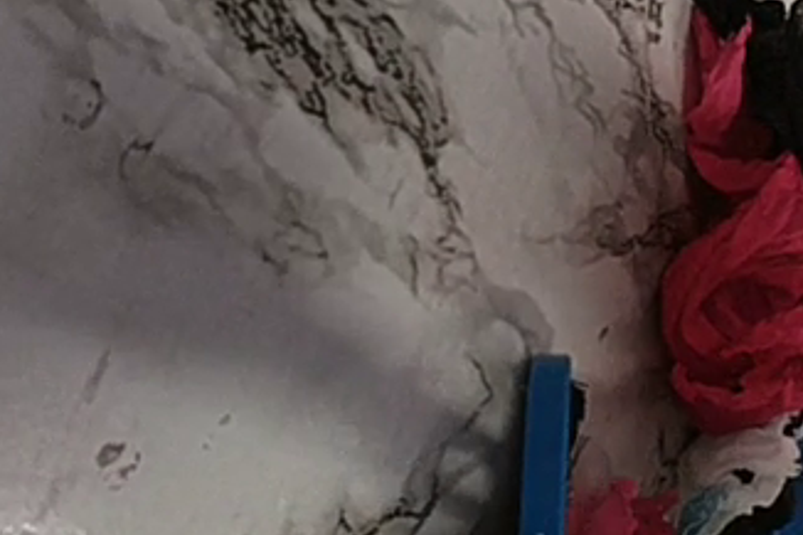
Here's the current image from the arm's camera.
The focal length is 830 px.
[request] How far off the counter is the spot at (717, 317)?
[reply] 1.9 cm.
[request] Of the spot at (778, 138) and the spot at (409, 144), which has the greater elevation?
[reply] The spot at (778, 138).
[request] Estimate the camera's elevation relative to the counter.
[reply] 9.8 cm.
